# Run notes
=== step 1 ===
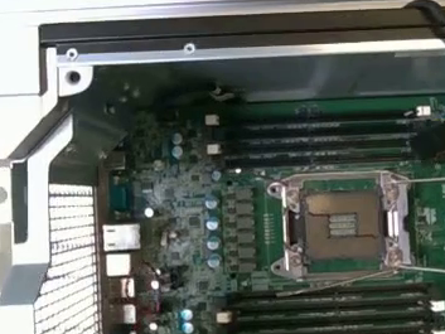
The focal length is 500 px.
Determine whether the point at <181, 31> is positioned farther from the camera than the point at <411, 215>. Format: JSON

{"result": false}

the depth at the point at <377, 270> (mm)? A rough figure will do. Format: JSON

{"result_mm": 344}

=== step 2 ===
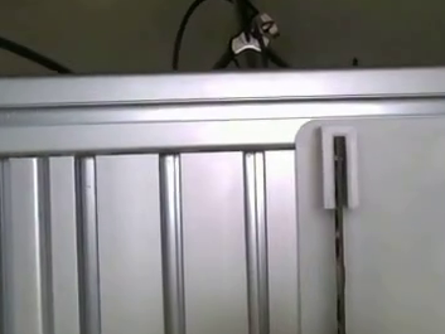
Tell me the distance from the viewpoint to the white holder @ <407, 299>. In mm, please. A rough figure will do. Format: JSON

{"result_mm": 216}

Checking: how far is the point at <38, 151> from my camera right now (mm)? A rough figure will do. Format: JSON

{"result_mm": 242}

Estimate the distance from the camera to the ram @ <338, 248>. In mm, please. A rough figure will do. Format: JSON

{"result_mm": 201}

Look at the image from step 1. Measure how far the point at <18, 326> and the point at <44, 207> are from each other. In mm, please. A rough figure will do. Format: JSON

{"result_mm": 52}

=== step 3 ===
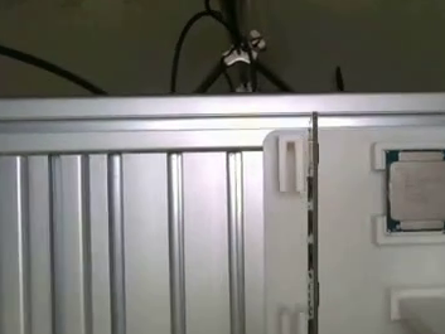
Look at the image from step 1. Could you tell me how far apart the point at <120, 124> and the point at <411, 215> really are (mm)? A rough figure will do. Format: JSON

{"result_mm": 208}

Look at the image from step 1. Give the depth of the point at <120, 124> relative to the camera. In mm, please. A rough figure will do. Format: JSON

{"result_mm": 306}

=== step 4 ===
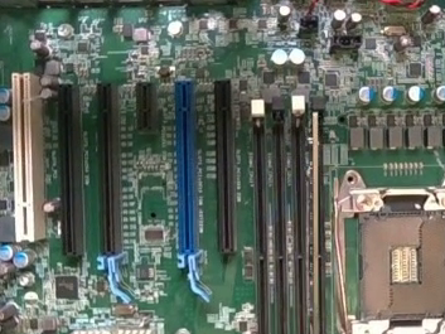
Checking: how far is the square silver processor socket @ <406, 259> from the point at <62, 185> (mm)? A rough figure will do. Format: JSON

{"result_mm": 189}

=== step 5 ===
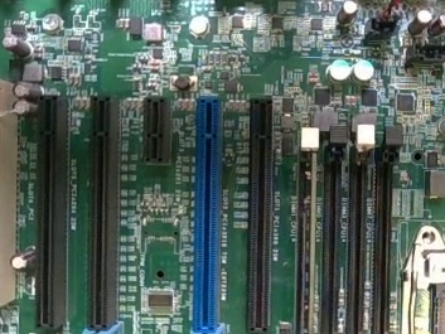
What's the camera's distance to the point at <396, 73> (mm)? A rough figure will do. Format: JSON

{"result_mm": 195}

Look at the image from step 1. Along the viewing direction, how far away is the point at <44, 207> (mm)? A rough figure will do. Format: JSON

{"result_mm": 233}

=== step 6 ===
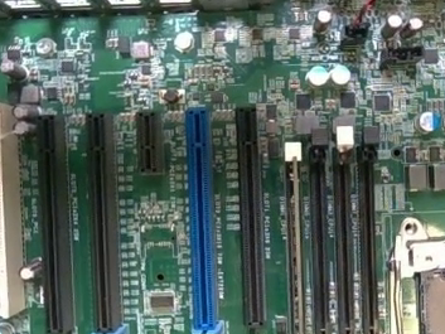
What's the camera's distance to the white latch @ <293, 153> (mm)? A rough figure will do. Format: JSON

{"result_mm": 191}

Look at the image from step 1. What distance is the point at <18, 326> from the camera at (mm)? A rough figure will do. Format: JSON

{"result_mm": 215}

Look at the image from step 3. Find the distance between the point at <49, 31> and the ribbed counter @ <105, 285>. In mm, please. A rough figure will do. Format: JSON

{"result_mm": 1053}

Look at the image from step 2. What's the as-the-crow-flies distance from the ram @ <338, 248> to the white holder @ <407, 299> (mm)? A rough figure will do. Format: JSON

{"result_mm": 47}

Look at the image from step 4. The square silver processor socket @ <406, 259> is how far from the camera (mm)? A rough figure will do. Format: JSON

{"result_mm": 260}

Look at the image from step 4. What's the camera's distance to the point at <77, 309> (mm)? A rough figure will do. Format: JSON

{"result_mm": 276}

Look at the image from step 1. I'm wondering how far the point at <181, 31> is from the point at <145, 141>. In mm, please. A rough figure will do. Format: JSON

{"result_mm": 165}

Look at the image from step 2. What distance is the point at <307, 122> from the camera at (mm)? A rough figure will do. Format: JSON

{"result_mm": 226}

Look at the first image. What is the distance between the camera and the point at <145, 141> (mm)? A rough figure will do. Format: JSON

{"result_mm": 371}

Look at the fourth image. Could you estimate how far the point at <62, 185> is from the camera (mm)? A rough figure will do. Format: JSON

{"result_mm": 273}

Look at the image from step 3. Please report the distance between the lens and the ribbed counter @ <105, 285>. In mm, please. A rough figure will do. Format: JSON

{"result_mm": 336}

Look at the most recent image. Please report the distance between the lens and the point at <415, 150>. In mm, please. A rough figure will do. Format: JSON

{"result_mm": 205}

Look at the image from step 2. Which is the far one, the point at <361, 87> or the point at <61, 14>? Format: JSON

{"result": "point at <61, 14>"}

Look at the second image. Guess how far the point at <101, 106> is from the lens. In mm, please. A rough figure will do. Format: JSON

{"result_mm": 243}

